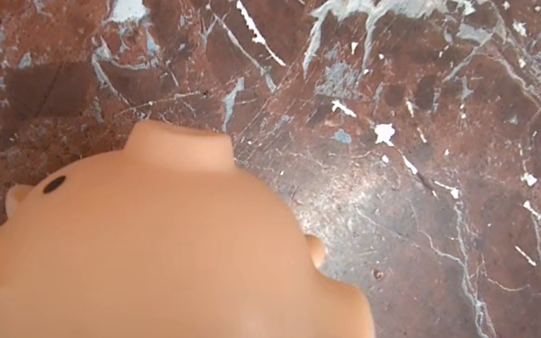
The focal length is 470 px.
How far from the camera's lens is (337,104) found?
0.716 feet

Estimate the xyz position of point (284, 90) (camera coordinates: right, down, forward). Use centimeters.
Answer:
(0.4, -3.1, 20.8)

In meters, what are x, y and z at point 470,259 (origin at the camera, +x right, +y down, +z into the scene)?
(0.092, 0.041, 0.252)

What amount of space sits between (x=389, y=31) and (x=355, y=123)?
0.133 ft

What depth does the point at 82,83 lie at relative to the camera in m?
0.174

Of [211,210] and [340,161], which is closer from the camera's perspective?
[211,210]

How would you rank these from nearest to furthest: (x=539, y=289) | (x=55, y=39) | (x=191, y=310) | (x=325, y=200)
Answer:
1. (x=191, y=310)
2. (x=55, y=39)
3. (x=325, y=200)
4. (x=539, y=289)

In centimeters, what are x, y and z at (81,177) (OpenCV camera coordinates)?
(-4.9, 0.2, 11.5)

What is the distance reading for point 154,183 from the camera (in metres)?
0.115

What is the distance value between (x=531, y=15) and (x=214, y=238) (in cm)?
21.2

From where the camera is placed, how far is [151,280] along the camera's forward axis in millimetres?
101

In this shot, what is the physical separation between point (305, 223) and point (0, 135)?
0.133m

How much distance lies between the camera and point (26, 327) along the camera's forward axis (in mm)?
98

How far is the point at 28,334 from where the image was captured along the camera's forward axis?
0.320 feet

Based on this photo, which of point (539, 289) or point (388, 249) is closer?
point (388, 249)

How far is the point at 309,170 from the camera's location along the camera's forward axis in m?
0.216

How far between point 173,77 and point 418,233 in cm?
13.3

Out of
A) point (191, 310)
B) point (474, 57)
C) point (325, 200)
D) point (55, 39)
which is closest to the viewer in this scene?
point (191, 310)

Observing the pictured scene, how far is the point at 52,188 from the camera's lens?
0.375 ft

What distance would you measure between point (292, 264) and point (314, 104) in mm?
109

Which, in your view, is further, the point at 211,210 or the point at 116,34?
the point at 116,34

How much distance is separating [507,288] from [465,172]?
61 millimetres

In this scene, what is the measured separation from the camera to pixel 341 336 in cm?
11.5
